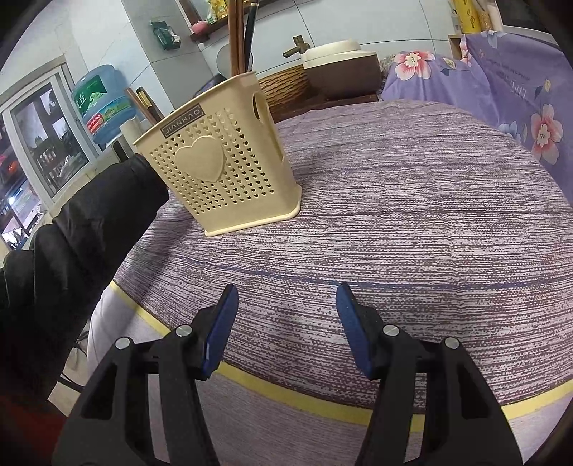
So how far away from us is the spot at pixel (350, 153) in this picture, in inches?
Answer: Its depth is about 11.5 in.
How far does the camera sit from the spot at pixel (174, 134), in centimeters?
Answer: Somewhere near 17.5 cm.
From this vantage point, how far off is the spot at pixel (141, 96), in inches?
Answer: The camera is 7.9 in from the spot at pixel (141, 96).
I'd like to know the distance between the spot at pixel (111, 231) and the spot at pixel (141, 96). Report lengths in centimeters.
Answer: They're about 17.6 cm apart.
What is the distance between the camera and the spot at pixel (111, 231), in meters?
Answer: It's 0.191 m away.
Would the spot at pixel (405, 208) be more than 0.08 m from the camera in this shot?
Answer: Yes
